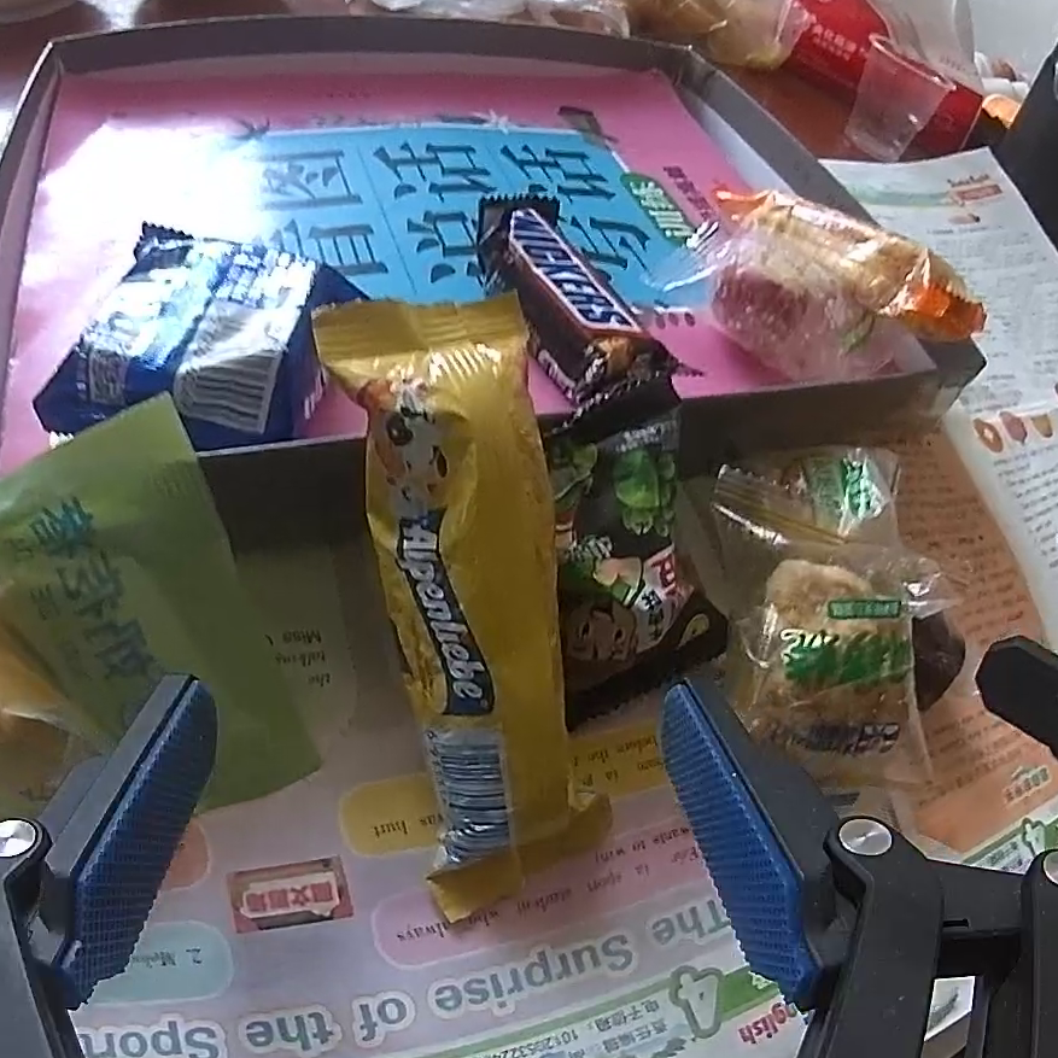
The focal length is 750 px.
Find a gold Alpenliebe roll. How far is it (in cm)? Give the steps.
Location: (462, 535)
Edges: (387, 615), (555, 579)
Size in pixels = √((555 - 387)² + (615 - 579)²) = 172 px
Real size ≈ 3.0 cm
Depth = focal length × real size / size in pixels = 750 × 3.0 / 172 = 13.1 cm
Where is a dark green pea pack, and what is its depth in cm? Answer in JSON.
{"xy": [619, 559], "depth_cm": 14.3}
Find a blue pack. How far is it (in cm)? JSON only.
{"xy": [197, 354], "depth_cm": 15.0}
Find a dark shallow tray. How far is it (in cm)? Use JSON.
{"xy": [28, 148], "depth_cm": 20.4}
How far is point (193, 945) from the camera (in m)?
0.115
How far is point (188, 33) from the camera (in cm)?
25.0
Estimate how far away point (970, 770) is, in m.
0.160
